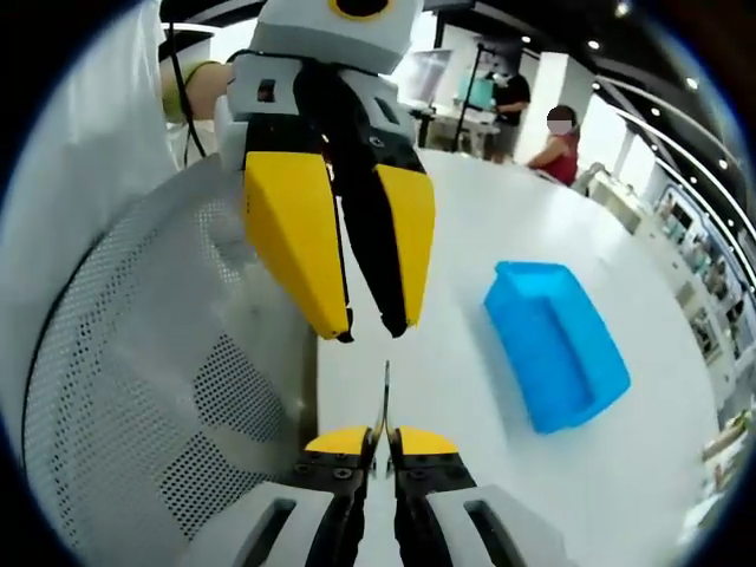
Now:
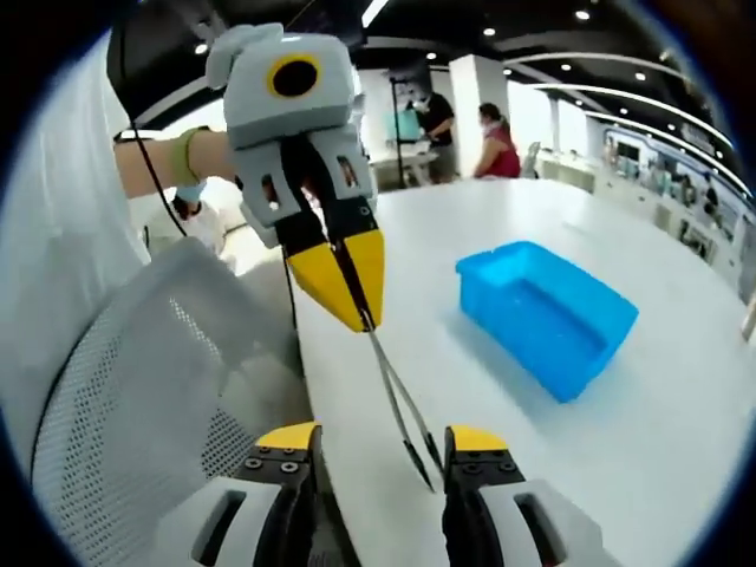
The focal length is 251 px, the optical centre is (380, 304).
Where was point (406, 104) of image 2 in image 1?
[487, 73]
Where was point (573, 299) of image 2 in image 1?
[582, 340]
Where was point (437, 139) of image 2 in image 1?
[504, 117]
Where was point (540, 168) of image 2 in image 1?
[593, 187]
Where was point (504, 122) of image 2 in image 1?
[577, 129]
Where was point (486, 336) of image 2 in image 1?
[496, 339]
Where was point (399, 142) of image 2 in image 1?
[467, 105]
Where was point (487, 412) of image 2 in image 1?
[474, 414]
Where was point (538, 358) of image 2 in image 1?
[534, 383]
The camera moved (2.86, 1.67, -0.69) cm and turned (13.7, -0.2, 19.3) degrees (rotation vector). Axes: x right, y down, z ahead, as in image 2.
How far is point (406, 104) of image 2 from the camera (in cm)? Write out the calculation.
Same point in image 1: (487, 73)
Lens distortion: too large to triangulate
Depth ≈ 148.2 cm
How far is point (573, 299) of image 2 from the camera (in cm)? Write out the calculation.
Same point in image 1: (582, 340)
Lens distortion: too large to triangulate
Depth ≈ 20.5 cm
